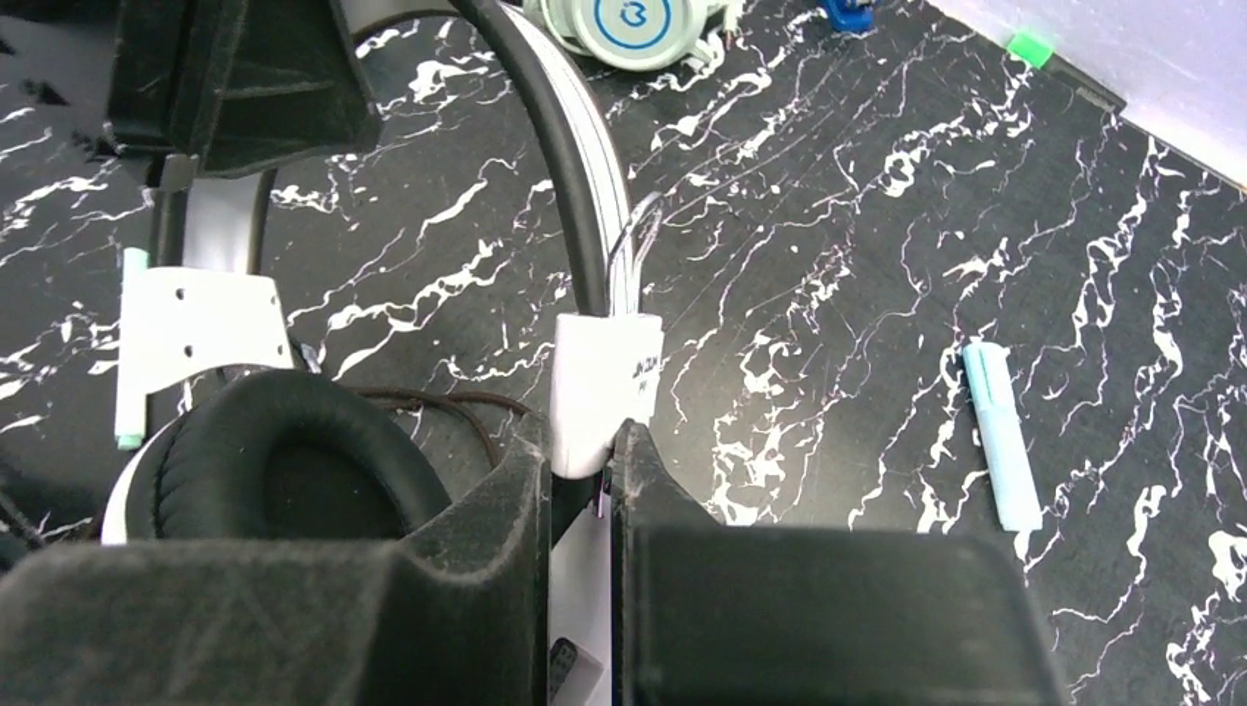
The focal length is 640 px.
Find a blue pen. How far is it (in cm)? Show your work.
Location: (1019, 514)
Edge pixels: (982, 342), (1022, 529)
Apparent size = √((1022 − 982)² + (529 − 342)²) = 191 px
Actual size ≈ 11.5 cm
Depth = focal length × actual size / apparent size = 640 × 11.5 / 191 = 38.5 cm
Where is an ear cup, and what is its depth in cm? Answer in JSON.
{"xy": [283, 411], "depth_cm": 18.5}
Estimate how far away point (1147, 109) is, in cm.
51.4
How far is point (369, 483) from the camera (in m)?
0.211
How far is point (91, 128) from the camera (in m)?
0.126
